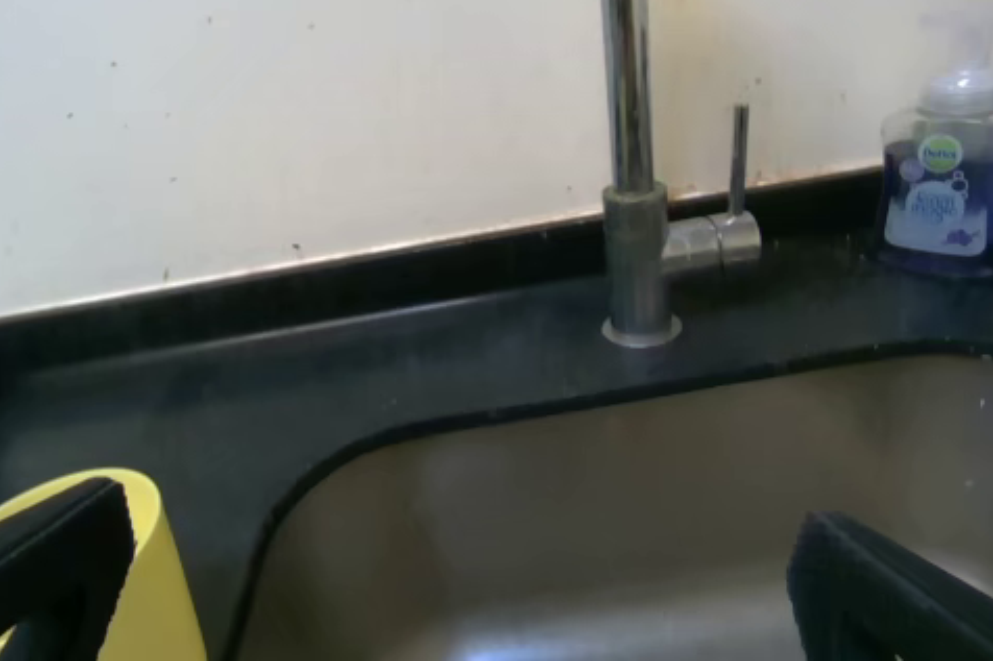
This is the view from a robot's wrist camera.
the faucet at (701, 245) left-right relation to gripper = Right
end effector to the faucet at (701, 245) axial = 313 millimetres
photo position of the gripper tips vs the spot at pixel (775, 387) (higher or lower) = Lower
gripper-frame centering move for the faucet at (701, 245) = Right 141 millimetres, then down 96 millimetres
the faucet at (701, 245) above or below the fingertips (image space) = Above
